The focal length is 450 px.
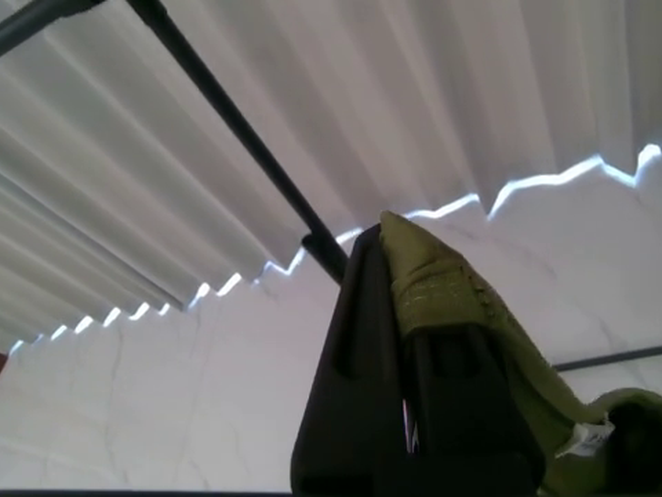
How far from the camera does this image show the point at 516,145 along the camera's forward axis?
135.0 centimetres

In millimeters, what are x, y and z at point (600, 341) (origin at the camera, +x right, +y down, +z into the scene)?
(673, 232, 1065)

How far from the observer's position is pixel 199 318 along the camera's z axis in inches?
74.17

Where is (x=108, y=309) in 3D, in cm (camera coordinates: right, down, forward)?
(-106.3, 29.5, 217.1)

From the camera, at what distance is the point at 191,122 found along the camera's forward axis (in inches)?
54.32

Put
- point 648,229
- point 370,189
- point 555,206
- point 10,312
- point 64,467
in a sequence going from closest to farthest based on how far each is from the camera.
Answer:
point 648,229, point 555,206, point 370,189, point 64,467, point 10,312

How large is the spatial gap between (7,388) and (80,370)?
564 mm

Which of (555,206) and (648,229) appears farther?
(555,206)

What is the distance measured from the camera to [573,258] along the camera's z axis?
1.231 meters

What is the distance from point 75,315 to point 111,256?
659mm

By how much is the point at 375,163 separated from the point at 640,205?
788 millimetres

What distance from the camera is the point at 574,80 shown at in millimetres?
1165

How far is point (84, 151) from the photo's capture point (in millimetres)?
1427

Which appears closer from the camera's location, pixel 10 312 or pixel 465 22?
pixel 465 22

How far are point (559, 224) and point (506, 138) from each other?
12.06 inches

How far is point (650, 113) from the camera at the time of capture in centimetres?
118.1

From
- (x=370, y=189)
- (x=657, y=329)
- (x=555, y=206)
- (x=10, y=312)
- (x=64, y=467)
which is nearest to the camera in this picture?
(x=657, y=329)

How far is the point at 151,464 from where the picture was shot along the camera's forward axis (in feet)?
5.152

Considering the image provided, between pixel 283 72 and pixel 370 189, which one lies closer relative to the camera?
pixel 283 72

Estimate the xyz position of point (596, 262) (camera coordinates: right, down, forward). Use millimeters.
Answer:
(738, 40, 1189)

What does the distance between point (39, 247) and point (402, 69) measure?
1.554 m

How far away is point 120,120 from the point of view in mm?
1350

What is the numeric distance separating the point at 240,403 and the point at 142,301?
80.0cm
